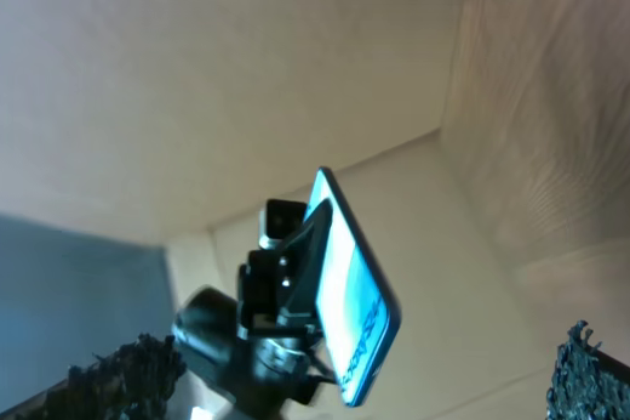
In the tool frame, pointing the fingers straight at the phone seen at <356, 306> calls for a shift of 7 millimeters to the left and 63 millimeters down.
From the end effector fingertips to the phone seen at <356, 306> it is 120 millimeters.
